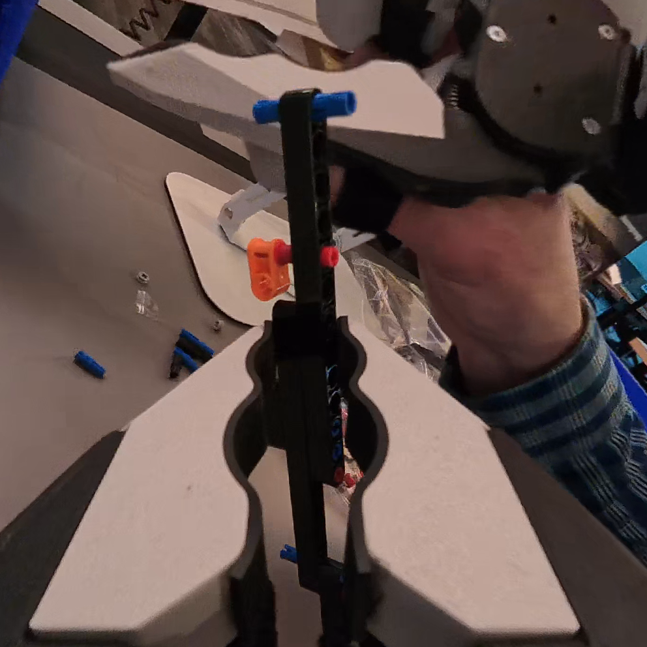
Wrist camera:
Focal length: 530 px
- Need to know the nearer one: the spot at (92, 98) or the spot at (362, 399).
- The spot at (362, 399) is closer.
- What's the range from the camera to the spot at (185, 225)? Report lengths in centimeters.
- 41.3 centimetres from the camera.
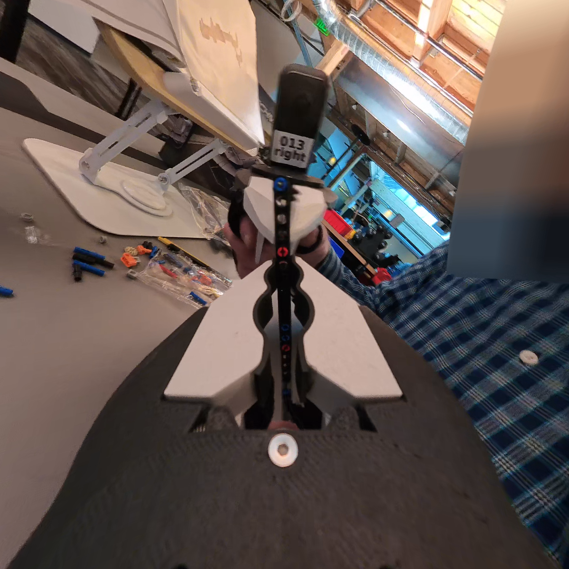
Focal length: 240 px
- Need to know the nearer one: the spot at (370, 250) or the spot at (136, 95).
- The spot at (370, 250) is closer.
- What's the range from the camera to the spot at (55, 220)? Report lengths in centimeters.
- 23.5 centimetres from the camera.
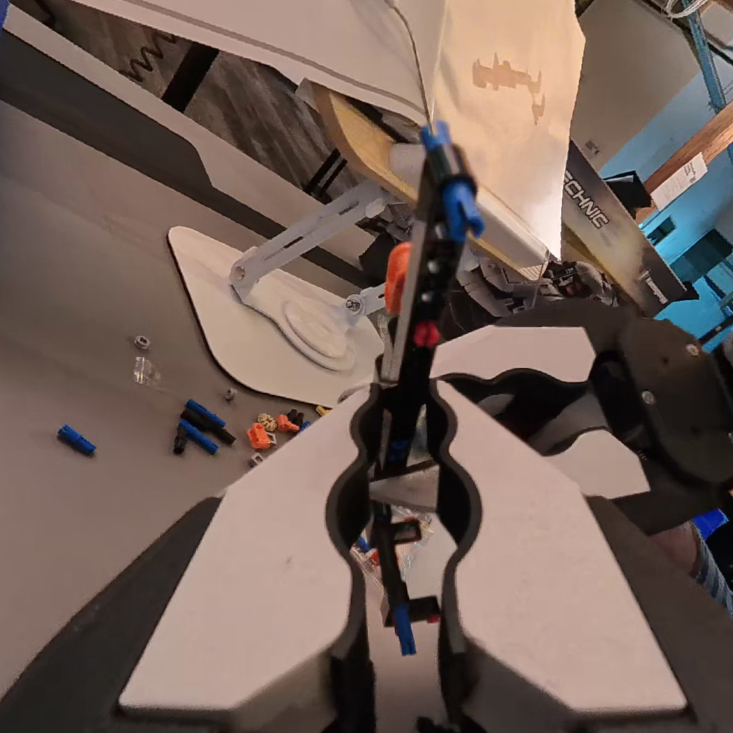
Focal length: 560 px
- Need to know the nearer one: the spot at (174, 396) or the spot at (397, 701).
- The spot at (397, 701) is closer.
- What's the range from the camera to the spot at (130, 192)? Report lengths in centimeters.
- 45.6 centimetres from the camera.
